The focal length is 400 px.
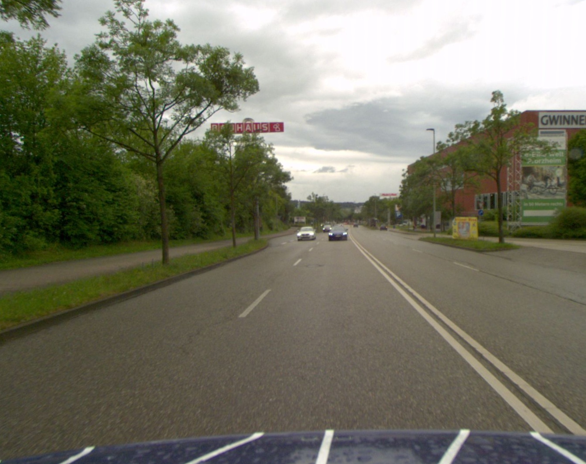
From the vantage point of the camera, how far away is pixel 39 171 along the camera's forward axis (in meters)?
19.2

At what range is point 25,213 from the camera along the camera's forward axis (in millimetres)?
19279

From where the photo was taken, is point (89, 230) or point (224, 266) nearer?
point (224, 266)

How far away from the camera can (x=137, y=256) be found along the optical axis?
21.2 meters

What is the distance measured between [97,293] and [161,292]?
179 centimetres

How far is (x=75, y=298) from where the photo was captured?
30.6ft

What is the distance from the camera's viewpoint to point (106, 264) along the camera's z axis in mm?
17700

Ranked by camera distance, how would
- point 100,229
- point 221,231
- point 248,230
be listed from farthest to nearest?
point 248,230 → point 221,231 → point 100,229

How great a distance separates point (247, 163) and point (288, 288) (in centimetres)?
1253

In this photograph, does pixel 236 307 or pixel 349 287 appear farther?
pixel 349 287

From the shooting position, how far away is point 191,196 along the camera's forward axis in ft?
114

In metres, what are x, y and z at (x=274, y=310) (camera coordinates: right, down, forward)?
(-0.37, 1.57, 8.08)

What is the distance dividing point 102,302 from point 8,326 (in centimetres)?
231

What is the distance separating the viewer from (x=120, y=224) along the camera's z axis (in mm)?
24807

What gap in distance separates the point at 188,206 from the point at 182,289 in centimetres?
2287

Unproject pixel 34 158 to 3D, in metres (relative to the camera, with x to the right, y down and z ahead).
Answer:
(-11.31, -3.22, 18.76)

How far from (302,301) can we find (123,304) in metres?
4.23

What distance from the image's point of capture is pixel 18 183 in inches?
681

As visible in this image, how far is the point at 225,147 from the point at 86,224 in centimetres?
829

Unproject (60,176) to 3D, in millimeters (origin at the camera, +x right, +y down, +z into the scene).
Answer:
(-11733, -2793, 21427)

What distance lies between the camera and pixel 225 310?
850cm

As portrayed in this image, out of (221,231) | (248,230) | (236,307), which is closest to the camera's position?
(236,307)

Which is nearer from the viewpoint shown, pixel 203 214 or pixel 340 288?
pixel 340 288
